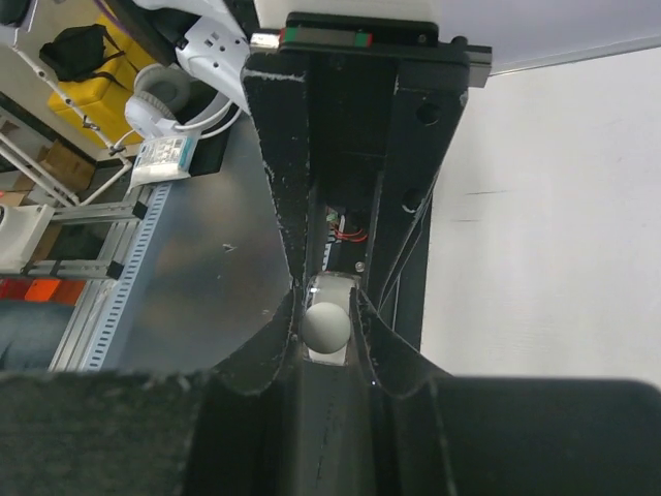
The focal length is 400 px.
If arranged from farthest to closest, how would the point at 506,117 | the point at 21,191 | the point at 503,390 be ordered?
the point at 21,191
the point at 506,117
the point at 503,390

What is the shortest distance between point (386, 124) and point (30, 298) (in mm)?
896

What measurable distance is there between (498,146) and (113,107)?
2256 mm

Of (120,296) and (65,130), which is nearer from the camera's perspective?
(120,296)

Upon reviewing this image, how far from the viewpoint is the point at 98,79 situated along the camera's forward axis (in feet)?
7.037

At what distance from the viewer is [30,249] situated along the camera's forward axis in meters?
0.808

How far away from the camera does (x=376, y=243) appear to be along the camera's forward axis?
0.159 meters

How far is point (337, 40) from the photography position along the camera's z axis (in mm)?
126

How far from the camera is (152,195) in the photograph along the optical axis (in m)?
0.787

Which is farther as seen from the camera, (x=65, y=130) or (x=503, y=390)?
(x=65, y=130)

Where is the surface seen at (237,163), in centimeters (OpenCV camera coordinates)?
(-17.2, -16.3, 73.2)

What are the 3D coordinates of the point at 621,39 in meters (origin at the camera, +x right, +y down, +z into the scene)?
(0.431, -0.318, 0.595)

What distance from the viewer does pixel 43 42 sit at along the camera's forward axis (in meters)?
2.126

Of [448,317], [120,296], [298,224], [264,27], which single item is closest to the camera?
[264,27]

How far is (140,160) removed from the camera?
2.463 ft

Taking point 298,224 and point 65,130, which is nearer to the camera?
point 298,224

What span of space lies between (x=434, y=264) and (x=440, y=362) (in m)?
0.122

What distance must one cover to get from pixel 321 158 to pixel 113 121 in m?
2.494

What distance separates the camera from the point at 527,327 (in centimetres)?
43.2

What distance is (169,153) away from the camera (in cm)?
72.0

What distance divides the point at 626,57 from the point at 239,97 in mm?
512

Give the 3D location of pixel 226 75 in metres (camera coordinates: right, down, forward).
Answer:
(-0.111, -0.188, 0.425)

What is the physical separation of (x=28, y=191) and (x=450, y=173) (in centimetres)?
266.7
